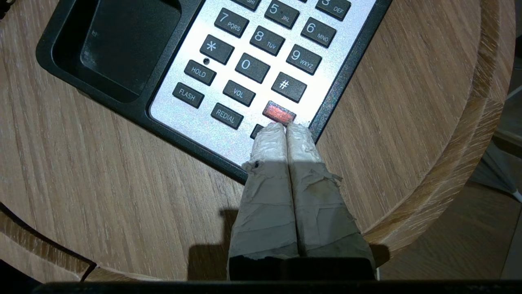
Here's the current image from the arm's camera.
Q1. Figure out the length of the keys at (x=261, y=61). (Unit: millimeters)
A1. Maybe 15 mm.

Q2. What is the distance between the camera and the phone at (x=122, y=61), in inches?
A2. The phone at (x=122, y=61) sits about 5.5 in away.

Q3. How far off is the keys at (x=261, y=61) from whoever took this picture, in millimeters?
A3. The keys at (x=261, y=61) sits about 127 mm away.

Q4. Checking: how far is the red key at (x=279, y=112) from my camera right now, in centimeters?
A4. I'd estimate 12.7 cm.

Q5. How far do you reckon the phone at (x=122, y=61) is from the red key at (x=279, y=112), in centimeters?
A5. Around 9.0 cm, point to point.

